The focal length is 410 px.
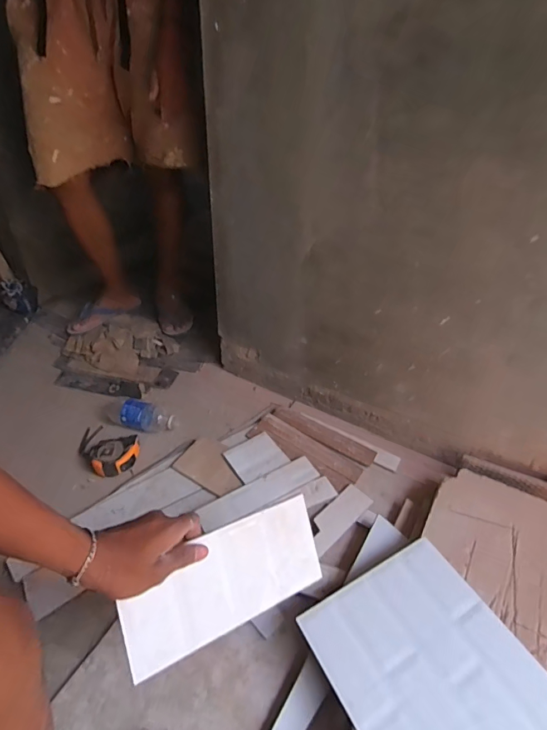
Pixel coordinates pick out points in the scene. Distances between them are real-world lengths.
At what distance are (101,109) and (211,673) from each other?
110.4 centimetres

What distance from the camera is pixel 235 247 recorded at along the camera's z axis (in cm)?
86.2

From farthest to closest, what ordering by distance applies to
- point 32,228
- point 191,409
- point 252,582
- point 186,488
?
point 32,228 > point 191,409 > point 186,488 > point 252,582

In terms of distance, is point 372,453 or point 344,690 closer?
point 344,690

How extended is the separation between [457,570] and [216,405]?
607mm

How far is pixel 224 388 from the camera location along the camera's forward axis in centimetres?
106.9

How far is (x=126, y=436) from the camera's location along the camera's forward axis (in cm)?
91.3

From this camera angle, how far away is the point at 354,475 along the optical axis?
857 millimetres

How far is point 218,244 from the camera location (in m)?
0.882

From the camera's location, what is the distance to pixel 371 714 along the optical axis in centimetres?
50.2

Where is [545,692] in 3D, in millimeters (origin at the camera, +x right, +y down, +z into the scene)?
(337, 407, 513)

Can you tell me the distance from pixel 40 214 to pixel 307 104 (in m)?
1.069

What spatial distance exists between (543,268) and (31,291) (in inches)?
54.29

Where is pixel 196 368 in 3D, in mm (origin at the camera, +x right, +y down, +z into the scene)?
(-210, 8, 1128)

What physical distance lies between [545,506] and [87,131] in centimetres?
121.2

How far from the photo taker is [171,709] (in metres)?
0.562

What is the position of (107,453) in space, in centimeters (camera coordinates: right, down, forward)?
(-34.3, 18.2, 85.5)

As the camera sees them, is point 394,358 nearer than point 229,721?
No

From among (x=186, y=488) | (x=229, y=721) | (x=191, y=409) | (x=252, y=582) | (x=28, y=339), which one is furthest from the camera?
(x=28, y=339)

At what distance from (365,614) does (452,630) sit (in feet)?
0.384

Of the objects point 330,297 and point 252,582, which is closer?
point 252,582

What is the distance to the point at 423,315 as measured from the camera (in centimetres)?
74.2

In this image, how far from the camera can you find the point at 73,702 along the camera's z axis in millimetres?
564
